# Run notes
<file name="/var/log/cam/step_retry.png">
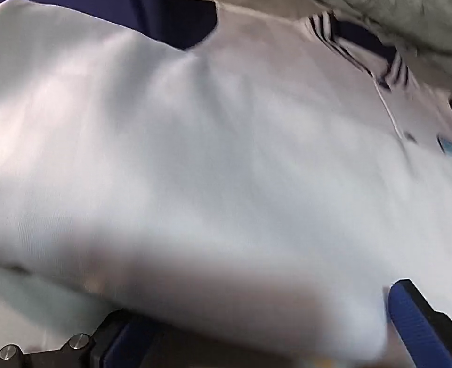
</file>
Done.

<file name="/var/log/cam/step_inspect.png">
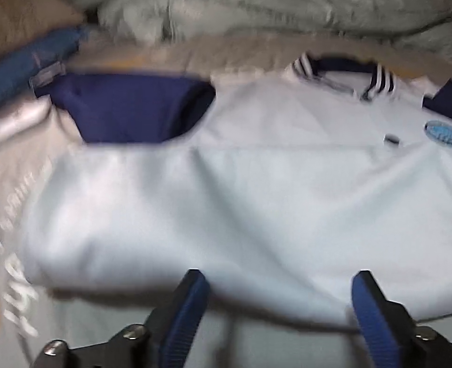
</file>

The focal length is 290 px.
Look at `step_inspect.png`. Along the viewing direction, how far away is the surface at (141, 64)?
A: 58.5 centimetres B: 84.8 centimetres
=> A
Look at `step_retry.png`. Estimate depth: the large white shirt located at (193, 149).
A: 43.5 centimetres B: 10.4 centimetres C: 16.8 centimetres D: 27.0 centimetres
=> B
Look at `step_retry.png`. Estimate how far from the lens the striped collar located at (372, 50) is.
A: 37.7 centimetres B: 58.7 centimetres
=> A
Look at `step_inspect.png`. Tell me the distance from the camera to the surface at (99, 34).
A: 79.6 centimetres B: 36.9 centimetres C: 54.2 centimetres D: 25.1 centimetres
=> A
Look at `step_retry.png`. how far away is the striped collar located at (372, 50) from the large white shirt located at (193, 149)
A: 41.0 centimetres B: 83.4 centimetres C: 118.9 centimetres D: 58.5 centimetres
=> A
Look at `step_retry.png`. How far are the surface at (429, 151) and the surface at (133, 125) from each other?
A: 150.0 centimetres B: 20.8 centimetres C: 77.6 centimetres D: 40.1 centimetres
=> B
